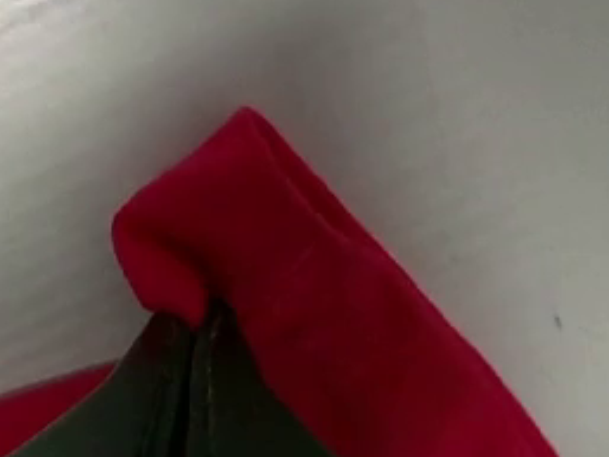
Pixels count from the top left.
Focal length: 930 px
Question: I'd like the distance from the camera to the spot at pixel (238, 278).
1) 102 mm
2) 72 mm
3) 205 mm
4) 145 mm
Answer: 4) 145 mm

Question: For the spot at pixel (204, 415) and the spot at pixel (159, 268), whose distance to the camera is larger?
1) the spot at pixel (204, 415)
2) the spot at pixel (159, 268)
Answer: 2) the spot at pixel (159, 268)

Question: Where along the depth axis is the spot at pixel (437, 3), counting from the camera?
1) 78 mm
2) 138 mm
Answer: 2) 138 mm

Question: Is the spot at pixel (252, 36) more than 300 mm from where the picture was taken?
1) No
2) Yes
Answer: 1) No

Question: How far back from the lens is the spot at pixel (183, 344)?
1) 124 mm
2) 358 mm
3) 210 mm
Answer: 1) 124 mm

